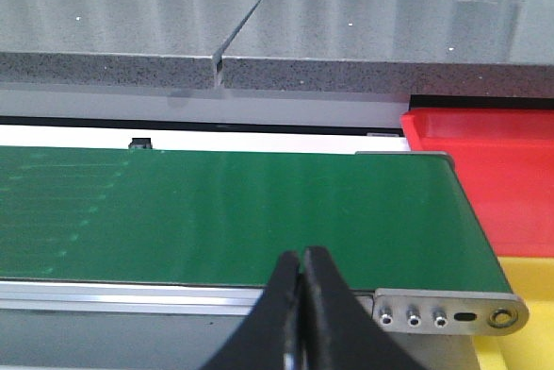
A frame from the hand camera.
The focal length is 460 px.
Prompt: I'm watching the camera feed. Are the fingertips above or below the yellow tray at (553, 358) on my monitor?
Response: above

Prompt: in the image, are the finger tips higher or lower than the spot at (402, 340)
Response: higher

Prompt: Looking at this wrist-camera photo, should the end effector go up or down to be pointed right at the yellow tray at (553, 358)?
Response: down

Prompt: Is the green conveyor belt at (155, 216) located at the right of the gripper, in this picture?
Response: no

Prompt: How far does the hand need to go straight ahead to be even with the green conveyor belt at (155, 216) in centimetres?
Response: 17.4

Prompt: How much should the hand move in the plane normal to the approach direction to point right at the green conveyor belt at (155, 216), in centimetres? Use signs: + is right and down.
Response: [-9.8, 7.2]

